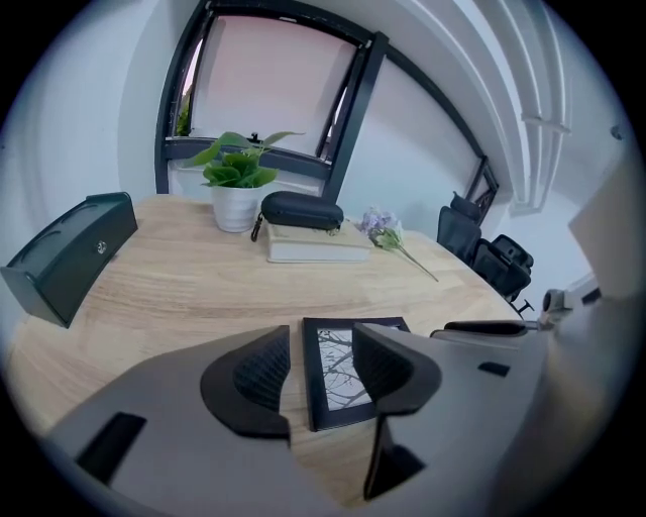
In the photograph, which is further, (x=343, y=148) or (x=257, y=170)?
(x=343, y=148)

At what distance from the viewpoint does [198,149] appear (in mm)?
501

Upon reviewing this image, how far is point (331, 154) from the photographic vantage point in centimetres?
71.3

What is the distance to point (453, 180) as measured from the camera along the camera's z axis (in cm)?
115.9

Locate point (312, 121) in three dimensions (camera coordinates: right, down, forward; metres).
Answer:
(-0.048, -0.765, 0.710)

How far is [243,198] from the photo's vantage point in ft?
0.822

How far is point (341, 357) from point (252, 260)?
197 mm

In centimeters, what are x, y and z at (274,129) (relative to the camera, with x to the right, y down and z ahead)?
(-26.1, -70.0, 69.2)

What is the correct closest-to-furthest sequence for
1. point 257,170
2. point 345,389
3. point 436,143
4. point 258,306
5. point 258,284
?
point 345,389 → point 258,306 → point 258,284 → point 257,170 → point 436,143

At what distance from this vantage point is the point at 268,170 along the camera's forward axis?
25.0 centimetres

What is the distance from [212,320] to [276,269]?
0.405 feet

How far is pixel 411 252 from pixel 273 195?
487 mm

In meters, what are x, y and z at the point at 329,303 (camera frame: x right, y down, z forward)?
(0.012, 0.070, 0.213)

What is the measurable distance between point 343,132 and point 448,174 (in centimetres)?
121.4

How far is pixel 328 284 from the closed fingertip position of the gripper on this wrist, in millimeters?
137

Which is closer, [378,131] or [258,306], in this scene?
[258,306]

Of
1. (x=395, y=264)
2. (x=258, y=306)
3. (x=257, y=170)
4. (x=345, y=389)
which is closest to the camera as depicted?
(x=345, y=389)

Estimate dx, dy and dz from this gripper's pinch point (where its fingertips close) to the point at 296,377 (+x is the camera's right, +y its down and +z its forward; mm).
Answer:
(-31, 63, 11)

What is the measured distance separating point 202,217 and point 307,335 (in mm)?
358

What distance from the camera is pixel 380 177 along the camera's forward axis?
3.149ft

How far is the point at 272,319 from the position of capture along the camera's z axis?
167 millimetres

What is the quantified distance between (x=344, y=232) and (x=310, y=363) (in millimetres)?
263

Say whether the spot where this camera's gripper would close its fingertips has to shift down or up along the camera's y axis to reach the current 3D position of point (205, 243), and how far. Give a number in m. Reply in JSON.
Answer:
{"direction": "up", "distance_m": 0.073}

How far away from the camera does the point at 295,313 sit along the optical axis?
18.3 cm

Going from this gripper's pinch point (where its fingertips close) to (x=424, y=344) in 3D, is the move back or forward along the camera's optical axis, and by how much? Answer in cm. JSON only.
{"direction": "back", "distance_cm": 5.1}

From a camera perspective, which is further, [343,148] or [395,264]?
[343,148]

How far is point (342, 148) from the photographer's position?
67.2cm
